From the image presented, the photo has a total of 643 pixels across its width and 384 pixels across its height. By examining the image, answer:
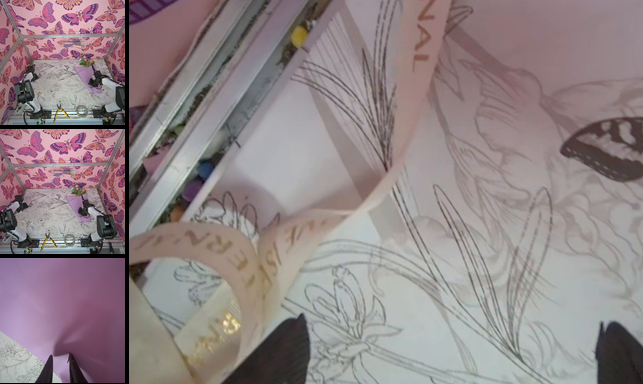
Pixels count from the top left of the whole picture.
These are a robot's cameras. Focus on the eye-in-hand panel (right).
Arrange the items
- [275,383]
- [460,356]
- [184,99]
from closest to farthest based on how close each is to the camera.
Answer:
[275,383]
[460,356]
[184,99]

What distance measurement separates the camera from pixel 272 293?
0.16 metres

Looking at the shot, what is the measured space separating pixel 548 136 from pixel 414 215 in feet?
0.19

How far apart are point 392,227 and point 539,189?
0.192 ft

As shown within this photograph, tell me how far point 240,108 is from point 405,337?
117 mm

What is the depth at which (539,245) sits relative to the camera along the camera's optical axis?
5.65 inches

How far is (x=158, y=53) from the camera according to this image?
0.20 m

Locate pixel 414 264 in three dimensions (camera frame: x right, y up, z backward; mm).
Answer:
(12, -26, -157)

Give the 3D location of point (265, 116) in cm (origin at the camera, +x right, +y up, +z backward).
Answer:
(-4.6, 2.9, -15.9)

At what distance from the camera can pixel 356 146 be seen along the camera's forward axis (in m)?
0.15

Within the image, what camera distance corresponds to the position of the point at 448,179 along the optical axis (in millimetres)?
147

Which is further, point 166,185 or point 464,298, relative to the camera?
point 166,185

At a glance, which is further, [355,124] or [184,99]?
[184,99]

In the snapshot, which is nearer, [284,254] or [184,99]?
[284,254]

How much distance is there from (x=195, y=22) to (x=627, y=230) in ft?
0.72

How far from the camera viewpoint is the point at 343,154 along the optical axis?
154 mm

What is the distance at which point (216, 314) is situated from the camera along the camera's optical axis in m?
0.18

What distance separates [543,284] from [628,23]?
9.7 cm

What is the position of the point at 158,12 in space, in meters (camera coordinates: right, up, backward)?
(-0.101, 0.077, -0.181)

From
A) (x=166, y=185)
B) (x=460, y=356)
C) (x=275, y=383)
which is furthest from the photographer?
(x=166, y=185)

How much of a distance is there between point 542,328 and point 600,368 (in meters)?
0.06

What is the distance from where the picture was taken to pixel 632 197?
13.2 cm

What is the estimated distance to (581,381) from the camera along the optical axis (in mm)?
150
